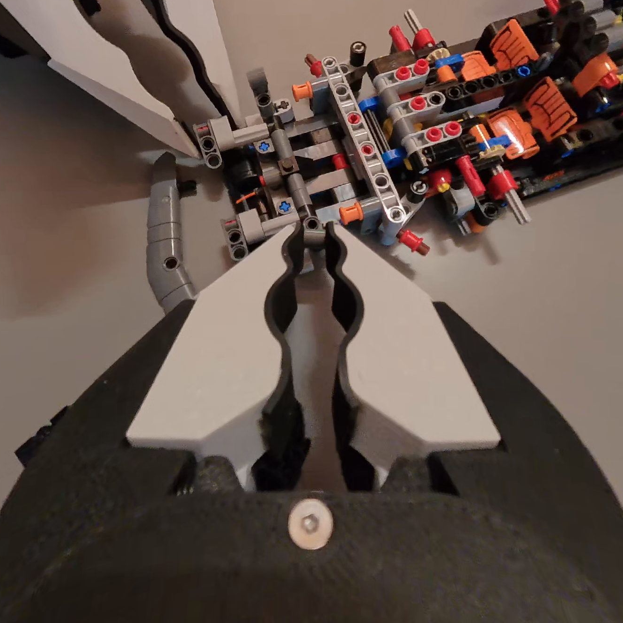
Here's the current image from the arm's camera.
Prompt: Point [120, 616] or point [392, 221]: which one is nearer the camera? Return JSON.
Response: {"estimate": "point [120, 616]"}

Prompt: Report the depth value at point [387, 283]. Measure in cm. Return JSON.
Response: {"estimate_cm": 10}

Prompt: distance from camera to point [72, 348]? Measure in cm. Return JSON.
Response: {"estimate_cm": 17}

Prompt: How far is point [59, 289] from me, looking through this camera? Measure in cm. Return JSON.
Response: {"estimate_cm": 17}

